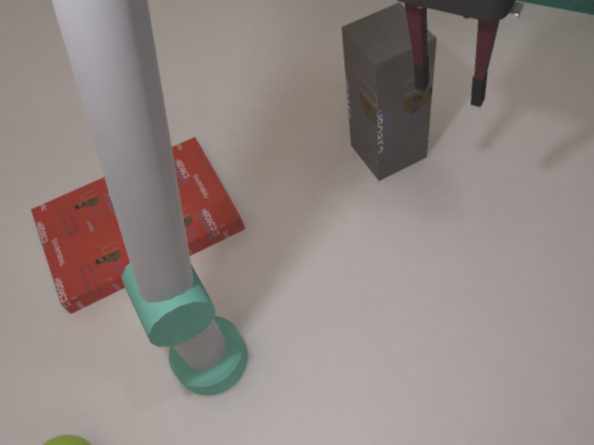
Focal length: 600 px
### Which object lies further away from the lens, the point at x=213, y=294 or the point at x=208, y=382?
point at x=213, y=294

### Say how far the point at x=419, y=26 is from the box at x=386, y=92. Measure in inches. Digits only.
6.7

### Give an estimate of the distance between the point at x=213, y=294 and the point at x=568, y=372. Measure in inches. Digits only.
14.9

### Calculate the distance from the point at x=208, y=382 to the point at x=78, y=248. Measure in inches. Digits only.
9.3

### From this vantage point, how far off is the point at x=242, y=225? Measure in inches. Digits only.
27.9

